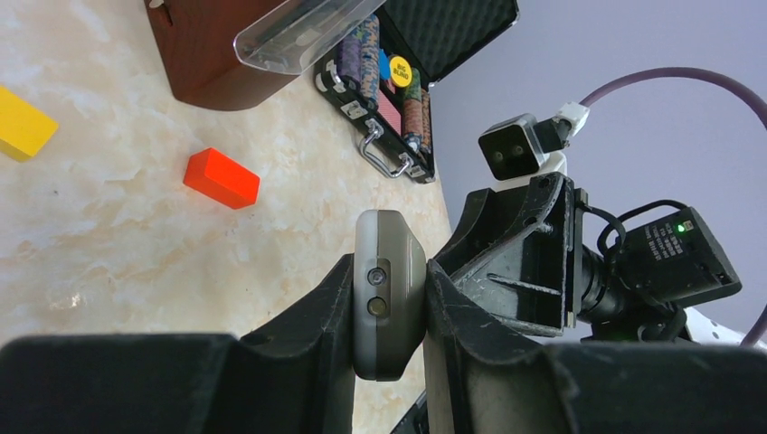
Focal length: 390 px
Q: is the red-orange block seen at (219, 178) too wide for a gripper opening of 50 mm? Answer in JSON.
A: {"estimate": false}
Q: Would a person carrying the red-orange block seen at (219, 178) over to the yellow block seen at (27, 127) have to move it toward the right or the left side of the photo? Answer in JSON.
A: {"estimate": "left"}
